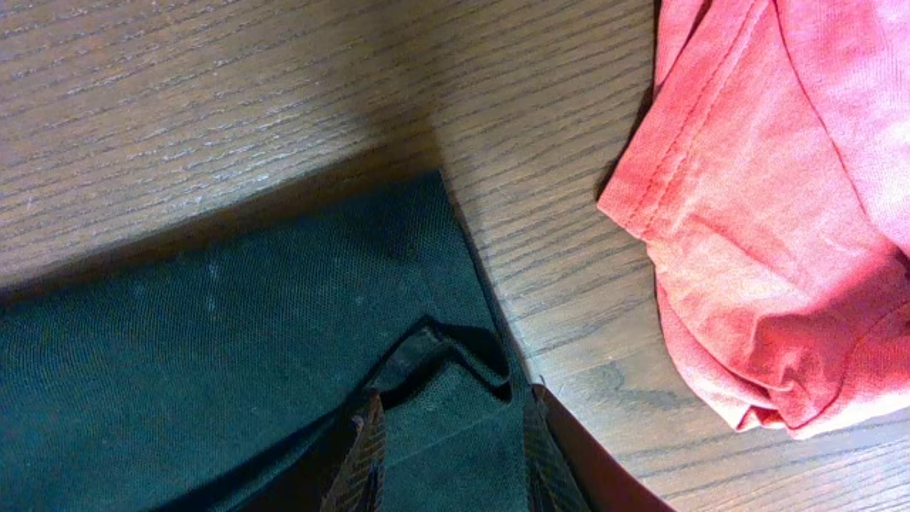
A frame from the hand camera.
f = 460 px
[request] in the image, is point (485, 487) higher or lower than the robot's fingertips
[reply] lower
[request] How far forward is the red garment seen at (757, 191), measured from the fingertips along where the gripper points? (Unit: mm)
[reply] roughly 88mm
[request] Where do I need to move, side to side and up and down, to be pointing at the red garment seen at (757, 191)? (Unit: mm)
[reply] 110mm right, 23mm up
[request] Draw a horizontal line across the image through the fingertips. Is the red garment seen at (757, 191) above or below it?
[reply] above
